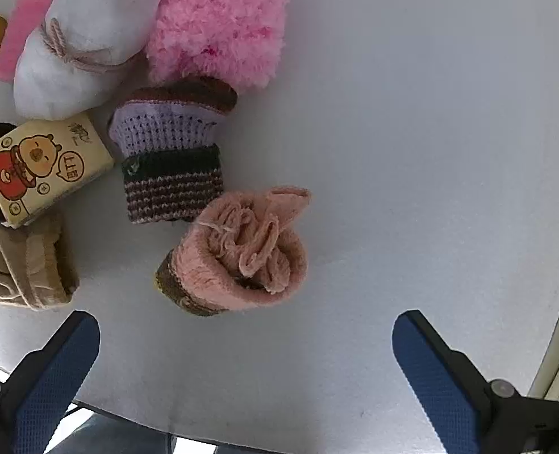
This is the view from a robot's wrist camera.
Is point (79, 322) set back farther from the camera than point (344, 443)? (yes/no)

no

Check which of point (58, 93) and point (175, 226) is farther from the camera.

point (175, 226)

Point (396, 390) or point (407, 9), which one's closer?

point (407, 9)

How far is point (197, 208) from where the picture was taken?

6.7 inches

